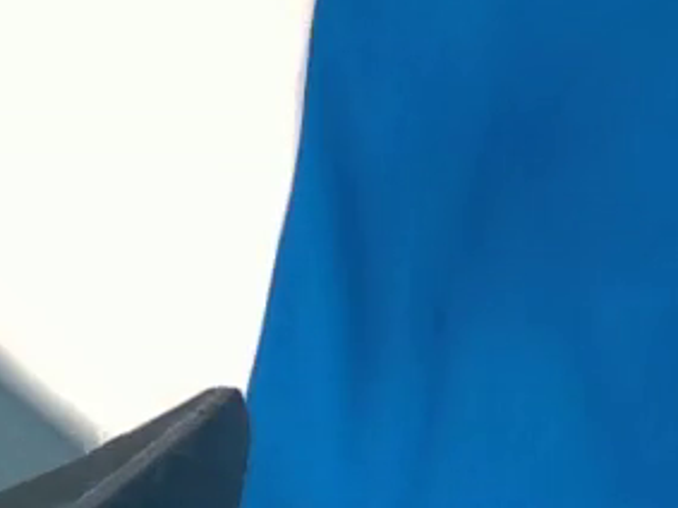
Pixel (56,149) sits 31.9 centimetres from the camera.
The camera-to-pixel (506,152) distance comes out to 28.4 centimetres.
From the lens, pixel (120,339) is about 32.0 centimetres away.
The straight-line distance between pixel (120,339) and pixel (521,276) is 13.2 centimetres.
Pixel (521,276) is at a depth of 28.4 centimetres.
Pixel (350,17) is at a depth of 29.2 centimetres.
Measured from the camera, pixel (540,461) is 28.7 centimetres away.
